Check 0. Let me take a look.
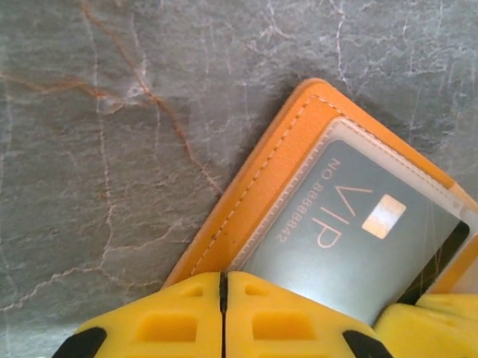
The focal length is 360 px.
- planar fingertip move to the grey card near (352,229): 34 millimeters to the right, 13 millimeters up.
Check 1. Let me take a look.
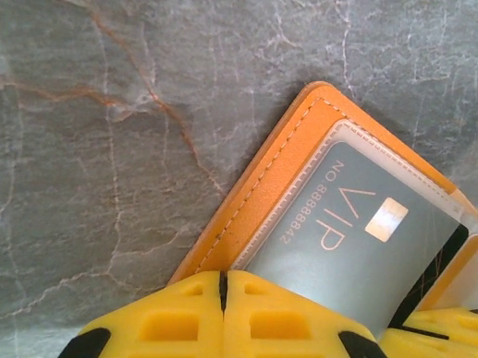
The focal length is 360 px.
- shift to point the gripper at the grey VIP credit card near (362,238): 37 millimeters to the right, 11 millimeters up.
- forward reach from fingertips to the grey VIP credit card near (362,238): 8 millimeters.
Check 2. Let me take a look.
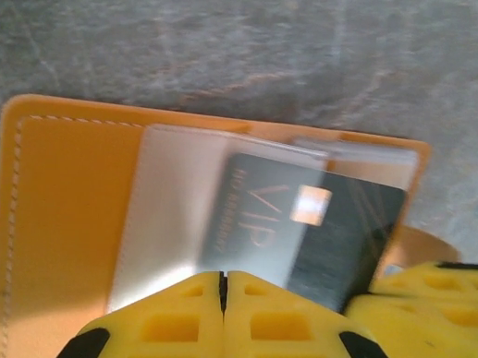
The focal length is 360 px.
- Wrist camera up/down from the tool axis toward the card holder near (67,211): Up.
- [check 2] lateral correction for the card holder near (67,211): Left.
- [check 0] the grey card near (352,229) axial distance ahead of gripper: 9 millimeters.
